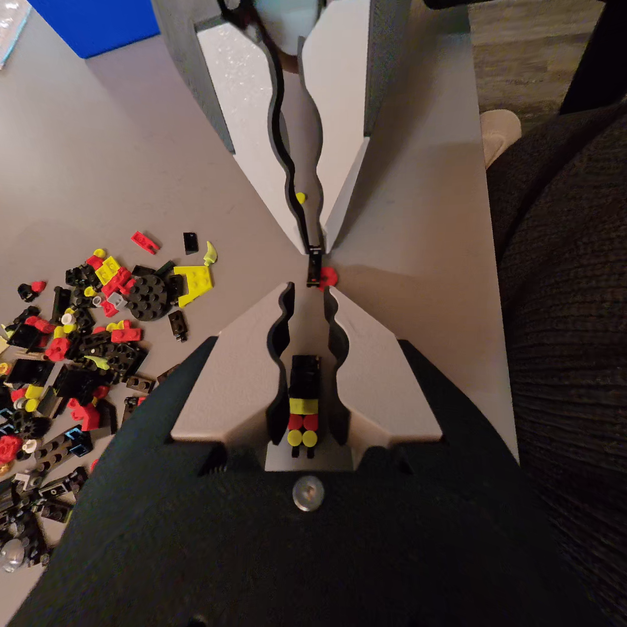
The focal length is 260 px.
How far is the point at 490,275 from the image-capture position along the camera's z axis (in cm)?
15.8

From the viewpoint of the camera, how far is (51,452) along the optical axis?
0.16 m

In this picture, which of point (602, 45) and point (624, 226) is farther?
point (602, 45)

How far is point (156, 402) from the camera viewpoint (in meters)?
0.07

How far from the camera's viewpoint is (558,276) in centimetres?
12.1

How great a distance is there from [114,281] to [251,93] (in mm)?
151

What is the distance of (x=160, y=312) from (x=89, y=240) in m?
0.10

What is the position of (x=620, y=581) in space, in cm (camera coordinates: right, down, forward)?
(9.5, 8.3, 8.1)

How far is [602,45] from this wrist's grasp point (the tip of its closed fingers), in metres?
0.33

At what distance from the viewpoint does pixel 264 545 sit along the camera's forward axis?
4.4 centimetres

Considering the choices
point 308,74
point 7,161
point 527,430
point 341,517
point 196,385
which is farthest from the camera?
point 7,161

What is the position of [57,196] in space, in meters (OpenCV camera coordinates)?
(-0.217, -0.099, 0.223)

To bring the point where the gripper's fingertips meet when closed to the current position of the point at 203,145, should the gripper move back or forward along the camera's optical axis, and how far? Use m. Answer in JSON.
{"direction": "forward", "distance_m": 0.065}

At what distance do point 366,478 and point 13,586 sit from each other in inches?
9.16

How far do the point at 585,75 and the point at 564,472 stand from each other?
34.5 cm

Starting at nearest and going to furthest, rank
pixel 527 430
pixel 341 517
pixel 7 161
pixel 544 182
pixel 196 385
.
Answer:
pixel 341 517 < pixel 196 385 < pixel 527 430 < pixel 544 182 < pixel 7 161

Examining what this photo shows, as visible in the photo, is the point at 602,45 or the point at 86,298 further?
the point at 602,45

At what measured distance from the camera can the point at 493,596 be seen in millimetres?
39

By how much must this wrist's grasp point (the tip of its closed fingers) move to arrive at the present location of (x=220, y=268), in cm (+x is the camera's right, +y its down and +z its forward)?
(-6.5, -1.7, 3.2)

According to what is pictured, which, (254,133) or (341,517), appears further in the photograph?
(254,133)

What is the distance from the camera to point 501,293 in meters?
0.16

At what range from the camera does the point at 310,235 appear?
18.0cm

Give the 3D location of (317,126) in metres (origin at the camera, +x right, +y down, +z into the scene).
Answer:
(0.003, -0.147, 0.207)

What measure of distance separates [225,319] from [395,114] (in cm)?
19.8

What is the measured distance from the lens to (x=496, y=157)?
0.617ft

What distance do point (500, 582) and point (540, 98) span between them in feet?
5.28

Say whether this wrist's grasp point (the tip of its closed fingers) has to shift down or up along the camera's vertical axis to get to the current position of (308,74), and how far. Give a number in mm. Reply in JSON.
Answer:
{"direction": "up", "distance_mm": 80}
